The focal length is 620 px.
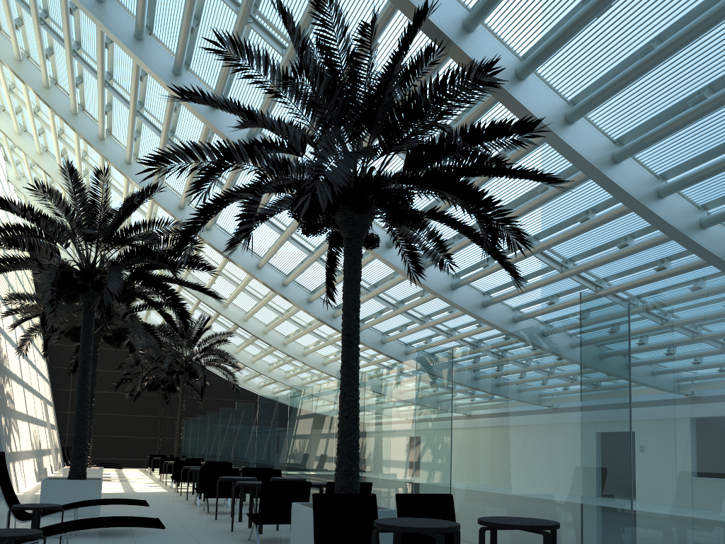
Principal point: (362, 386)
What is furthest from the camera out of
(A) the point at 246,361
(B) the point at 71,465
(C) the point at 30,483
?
(A) the point at 246,361

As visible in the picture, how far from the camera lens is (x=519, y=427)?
6.41 m

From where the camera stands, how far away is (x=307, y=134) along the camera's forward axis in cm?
861

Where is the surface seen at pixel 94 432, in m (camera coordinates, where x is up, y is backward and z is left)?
(-2.54, -34.41, 14.94)

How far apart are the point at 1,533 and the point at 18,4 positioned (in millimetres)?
15867

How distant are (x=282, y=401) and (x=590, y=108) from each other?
946 centimetres

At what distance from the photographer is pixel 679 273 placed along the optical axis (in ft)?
36.5

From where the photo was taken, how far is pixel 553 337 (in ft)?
19.7

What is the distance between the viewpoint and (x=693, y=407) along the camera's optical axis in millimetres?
4522

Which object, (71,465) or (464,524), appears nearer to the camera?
(464,524)

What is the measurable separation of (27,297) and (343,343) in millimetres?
12115

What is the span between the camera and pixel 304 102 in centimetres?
727

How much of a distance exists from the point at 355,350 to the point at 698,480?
4354mm

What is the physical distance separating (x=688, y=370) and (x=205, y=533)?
728 cm

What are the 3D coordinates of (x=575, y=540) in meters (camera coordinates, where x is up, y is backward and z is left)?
(-1.38, -5.54, -1.92)

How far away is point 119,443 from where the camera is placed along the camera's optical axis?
114 feet

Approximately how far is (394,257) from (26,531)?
10.6 meters

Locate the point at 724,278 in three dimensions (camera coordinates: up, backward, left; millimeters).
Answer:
(769, -4360, -2558)

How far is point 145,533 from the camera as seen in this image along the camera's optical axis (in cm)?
928

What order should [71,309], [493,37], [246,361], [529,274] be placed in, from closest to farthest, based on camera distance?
[493,37], [529,274], [71,309], [246,361]

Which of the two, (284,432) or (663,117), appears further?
(284,432)

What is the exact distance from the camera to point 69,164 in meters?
10.7

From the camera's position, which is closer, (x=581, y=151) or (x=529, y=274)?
(x=581, y=151)
